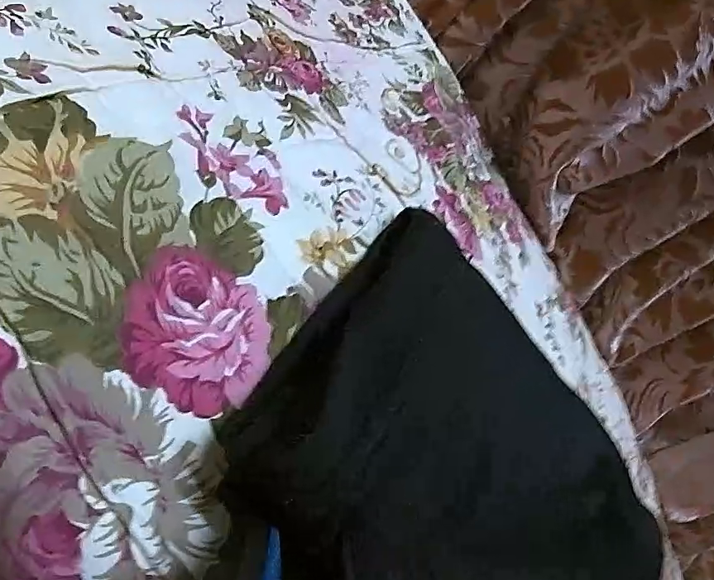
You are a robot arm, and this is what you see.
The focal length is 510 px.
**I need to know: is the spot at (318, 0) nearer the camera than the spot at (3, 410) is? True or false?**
false

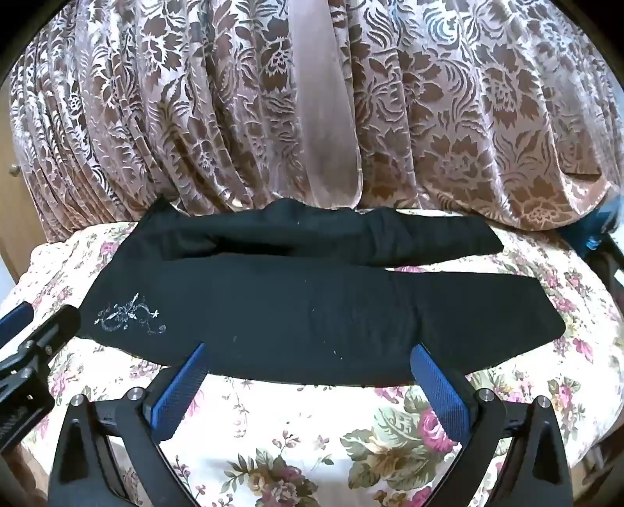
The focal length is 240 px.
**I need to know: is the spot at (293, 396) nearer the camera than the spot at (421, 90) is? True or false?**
true

